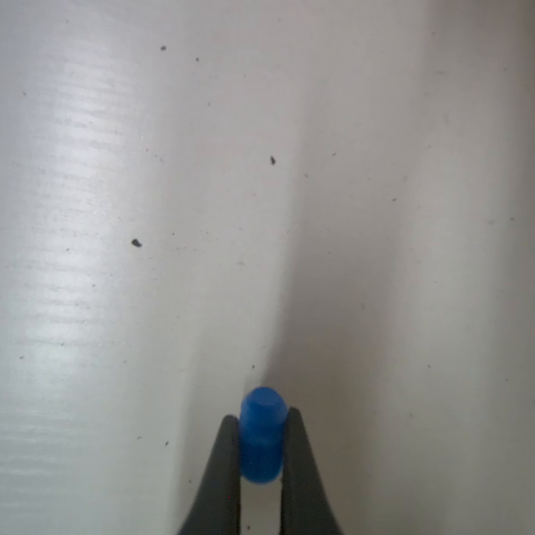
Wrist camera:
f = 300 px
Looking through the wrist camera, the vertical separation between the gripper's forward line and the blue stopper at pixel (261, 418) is 1 centimeter up.
